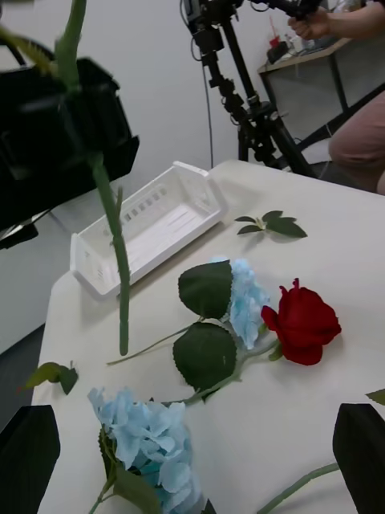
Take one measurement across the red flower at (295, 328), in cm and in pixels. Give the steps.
Physical size ~ 7.7 cm
Edge pixels: (279, 349), (320, 298)
Apparent size = sqrt((320 - 279)**2 + (349 - 298)**2) = 65 px
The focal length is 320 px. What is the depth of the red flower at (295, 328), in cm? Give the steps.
Distance from the camera = focal length * physical size / apparent size = 320 * 7.7 / 65 = 37.9 cm
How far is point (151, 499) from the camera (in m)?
0.276
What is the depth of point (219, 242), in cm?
67.9
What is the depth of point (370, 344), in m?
0.345
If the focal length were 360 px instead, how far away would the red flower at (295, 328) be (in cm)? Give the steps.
Distance from the camera = focal length * physical size / apparent size = 360 * 7.7 / 65 = 42.6 cm
